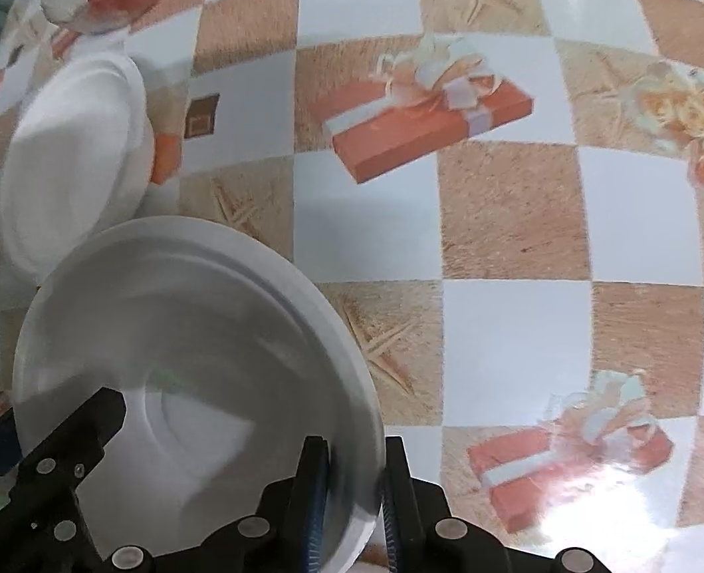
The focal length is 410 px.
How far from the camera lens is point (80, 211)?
0.663ft

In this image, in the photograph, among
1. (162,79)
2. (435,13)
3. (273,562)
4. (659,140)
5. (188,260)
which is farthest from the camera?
(162,79)

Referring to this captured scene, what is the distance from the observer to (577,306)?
0.500 feet

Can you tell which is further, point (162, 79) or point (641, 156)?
point (162, 79)

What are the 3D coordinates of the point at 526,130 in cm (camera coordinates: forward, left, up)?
(16.1, -7.6, 7.1)

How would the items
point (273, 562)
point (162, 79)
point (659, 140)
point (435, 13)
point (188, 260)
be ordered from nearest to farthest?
1. point (273, 562)
2. point (188, 260)
3. point (659, 140)
4. point (435, 13)
5. point (162, 79)

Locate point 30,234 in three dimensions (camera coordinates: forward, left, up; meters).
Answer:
(0.187, 0.187, 0.038)

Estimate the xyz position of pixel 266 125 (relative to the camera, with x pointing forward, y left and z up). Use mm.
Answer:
(188, 41, 79)

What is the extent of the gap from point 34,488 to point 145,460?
6.5cm

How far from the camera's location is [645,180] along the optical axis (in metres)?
0.15

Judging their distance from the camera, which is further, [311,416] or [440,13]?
[440,13]

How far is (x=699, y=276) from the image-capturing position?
139 mm

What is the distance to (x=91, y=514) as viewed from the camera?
0.12 metres

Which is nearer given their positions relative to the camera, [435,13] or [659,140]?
[659,140]

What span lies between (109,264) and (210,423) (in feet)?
0.23

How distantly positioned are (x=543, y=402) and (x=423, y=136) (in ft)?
0.41

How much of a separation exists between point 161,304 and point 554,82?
19.0cm

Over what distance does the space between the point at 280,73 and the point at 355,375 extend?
0.534 ft

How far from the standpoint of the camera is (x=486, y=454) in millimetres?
156

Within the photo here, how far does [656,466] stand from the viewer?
0.14m

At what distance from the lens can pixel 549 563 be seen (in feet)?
0.20

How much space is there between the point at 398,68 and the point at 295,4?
0.08 meters

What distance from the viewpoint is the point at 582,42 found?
0.513 feet
